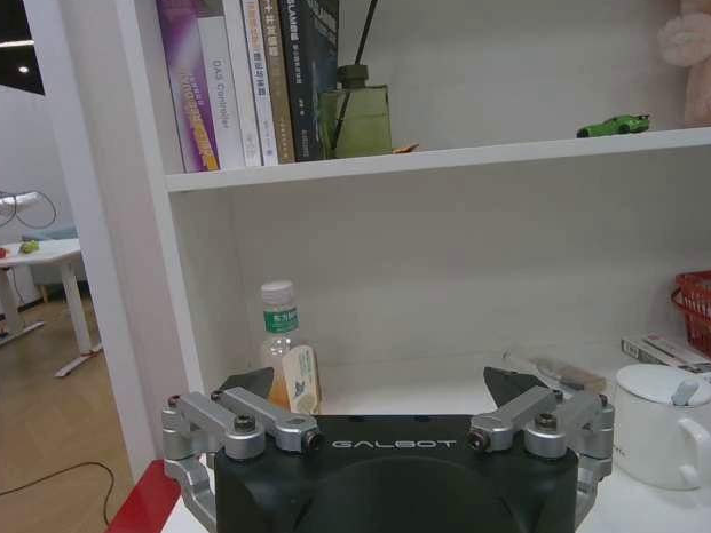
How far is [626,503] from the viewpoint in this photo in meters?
0.425

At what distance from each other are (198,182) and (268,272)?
0.287m

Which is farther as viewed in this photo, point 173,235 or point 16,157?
point 16,157

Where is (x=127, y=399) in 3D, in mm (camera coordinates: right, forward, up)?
(-411, 806, -241)

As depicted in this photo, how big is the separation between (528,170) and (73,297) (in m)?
3.028

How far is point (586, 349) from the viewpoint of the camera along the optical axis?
75.7cm

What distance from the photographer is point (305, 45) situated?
1.673 feet

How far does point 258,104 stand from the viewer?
52.1 cm

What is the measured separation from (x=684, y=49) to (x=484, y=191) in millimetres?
307

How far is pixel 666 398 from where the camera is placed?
1.401 feet

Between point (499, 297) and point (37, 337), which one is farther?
point (37, 337)

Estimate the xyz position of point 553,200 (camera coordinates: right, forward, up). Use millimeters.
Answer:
(321, 729, 107)

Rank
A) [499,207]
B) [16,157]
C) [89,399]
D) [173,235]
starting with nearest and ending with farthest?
[173,235]
[499,207]
[89,399]
[16,157]

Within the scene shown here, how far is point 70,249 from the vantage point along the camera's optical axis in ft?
9.648

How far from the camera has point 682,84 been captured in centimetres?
68.8

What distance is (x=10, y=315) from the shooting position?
347.2 centimetres

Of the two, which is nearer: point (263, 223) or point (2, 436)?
point (263, 223)

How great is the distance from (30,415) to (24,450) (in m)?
0.361

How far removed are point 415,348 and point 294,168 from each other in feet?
1.391

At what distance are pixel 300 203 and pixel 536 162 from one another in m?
0.381

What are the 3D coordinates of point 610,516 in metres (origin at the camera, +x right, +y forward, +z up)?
(0.237, 0.412, -0.233)

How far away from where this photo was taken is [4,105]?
430.4cm

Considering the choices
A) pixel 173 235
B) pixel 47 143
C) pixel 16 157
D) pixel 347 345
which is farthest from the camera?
pixel 47 143
